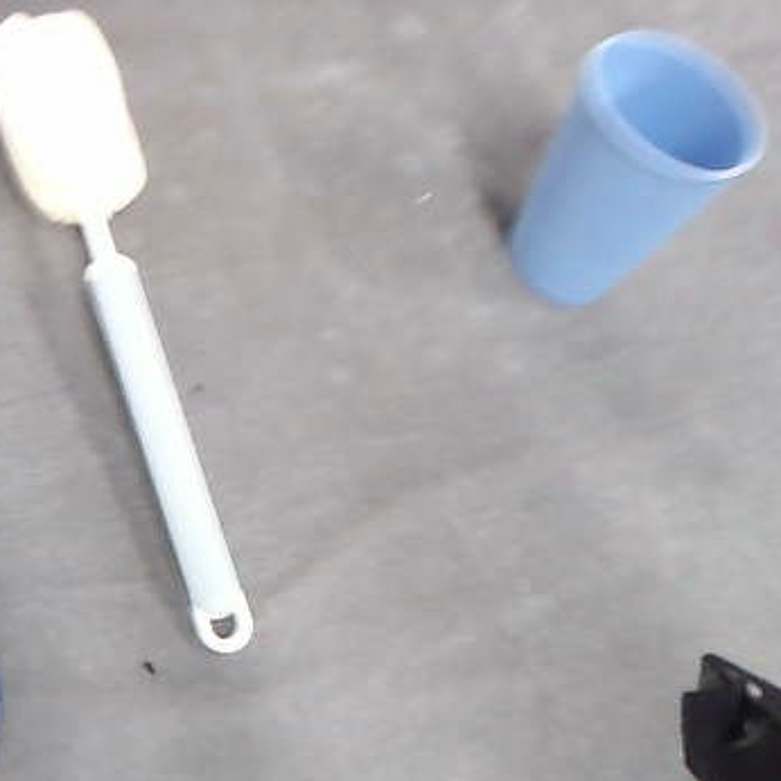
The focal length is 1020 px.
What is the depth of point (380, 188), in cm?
50.6
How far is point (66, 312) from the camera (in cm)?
42.0
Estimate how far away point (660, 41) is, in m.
0.435
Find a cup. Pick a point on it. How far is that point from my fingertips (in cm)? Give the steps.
Where the fingertips would meet: at (348, 693), depth ≈ 13.3 cm
Cup: at (599, 202), depth ≈ 43.6 cm
Forward = object depth - fingertip depth = 43.6 - 13.3 = 30.3 cm
Right of the fingertips ≈ 10.6 cm
Down from the fingertips ≈ -14.8 cm
Straight-line distance = √(forward² + right² + down²) = √(30.3² + 10.6² + (-14.8)²) = 35.3 cm
